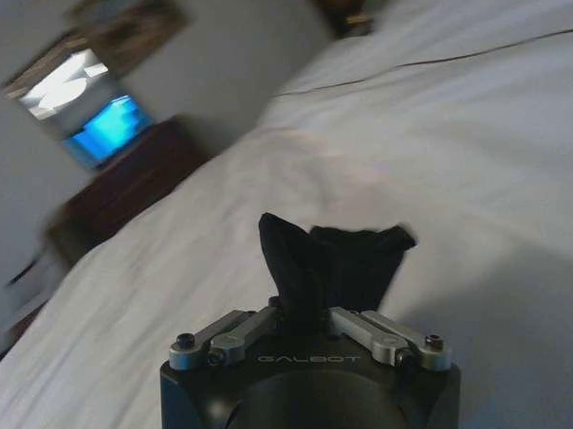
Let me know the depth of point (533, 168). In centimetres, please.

Roughly 28.3 centimetres.

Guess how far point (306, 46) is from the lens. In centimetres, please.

Around 330.7 centimetres.

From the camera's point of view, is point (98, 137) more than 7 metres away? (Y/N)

N

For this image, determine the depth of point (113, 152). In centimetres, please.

Close to 323.3 centimetres.

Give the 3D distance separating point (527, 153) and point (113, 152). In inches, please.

Best guess: 135.4 inches.

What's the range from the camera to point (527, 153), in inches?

That's 11.5 inches.

